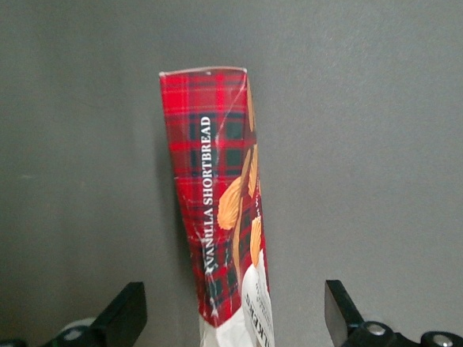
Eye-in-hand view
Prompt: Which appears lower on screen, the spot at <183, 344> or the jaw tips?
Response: the spot at <183, 344>

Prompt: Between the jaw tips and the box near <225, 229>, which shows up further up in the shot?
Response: the box near <225, 229>

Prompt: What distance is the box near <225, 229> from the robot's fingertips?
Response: 3.7 cm

